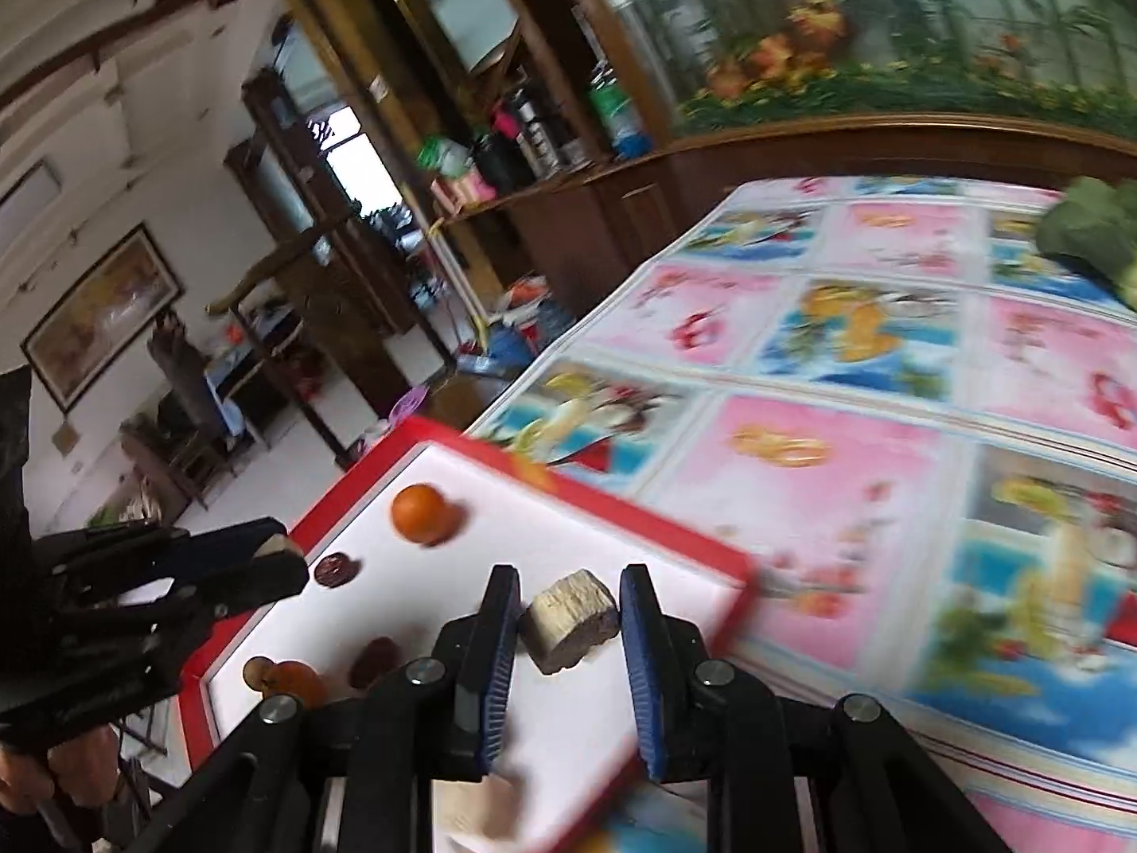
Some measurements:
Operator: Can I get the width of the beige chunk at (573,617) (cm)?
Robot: 2.4cm
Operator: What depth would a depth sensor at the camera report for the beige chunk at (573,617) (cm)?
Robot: 11.0cm
